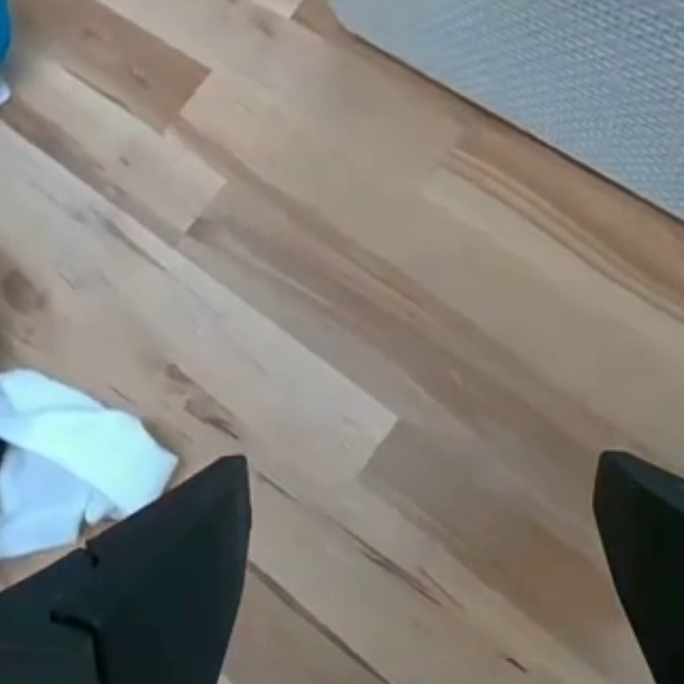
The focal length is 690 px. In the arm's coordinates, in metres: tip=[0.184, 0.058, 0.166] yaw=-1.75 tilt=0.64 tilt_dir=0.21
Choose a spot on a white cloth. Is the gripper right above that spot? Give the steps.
White cloth: pixel (88, 467)
Where the gripper would land: (514, 504)
Error right in the picture: about -0.184 m
Error up in the picture: about 0.015 m
Picture right, in the arm's axes = (cos(yaw), sin(yaw)) = (cos(-1.75), sin(-1.75)) = (-0.178, -0.984)
Picture up, in the arm's axes = (-sin(yaw), cos(yaw)) = (0.984, -0.178)
Move = error right * picture right + error up * picture up = -0.184 * (-0.178, -0.984) + 0.015 * (0.984, -0.178) = (0.048, 0.178) m
New position = tip + move = (0.184, 0.058) + (0.048, 0.178) = (0.232, 0.236) m
Length of the move = sqrt(0.048^2 + 0.178^2) = 0.184 m
Lined up (within 0.02 m)? 0.184 >= 0.02, so no
